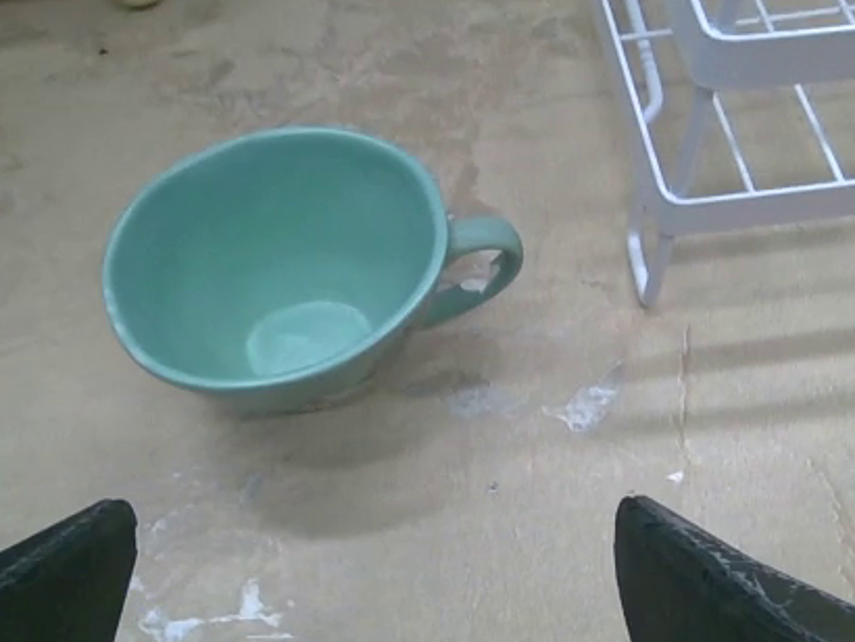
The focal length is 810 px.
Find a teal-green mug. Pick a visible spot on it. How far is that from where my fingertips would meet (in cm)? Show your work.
Where the fingertips would meet: pixel (372, 517), depth ≈ 14.8 cm
Teal-green mug: pixel (270, 267), depth ≈ 26.7 cm
Forward = object depth - fingertip depth = 26.7 - 14.8 = 11.9 cm
Right of the fingertips ≈ -4.0 cm
Down from the fingertips ≈ -6.2 cm
Total distance = √(forward² + right² + down²) = √(11.9² + (-4.0)² + (-6.2)²) = 14.0 cm
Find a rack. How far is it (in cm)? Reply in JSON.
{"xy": [816, 61], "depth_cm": 17.7}
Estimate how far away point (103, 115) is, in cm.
33.9
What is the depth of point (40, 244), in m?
0.31
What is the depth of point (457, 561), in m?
0.23
